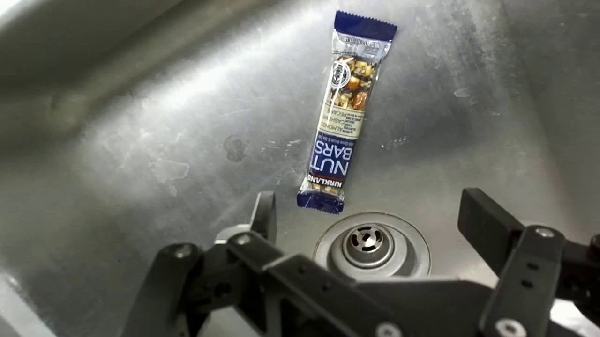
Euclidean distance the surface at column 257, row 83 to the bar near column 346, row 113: 0.08 m
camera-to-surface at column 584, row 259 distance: 0.10 m
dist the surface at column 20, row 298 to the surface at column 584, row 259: 0.29 m
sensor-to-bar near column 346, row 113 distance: 0.27 m
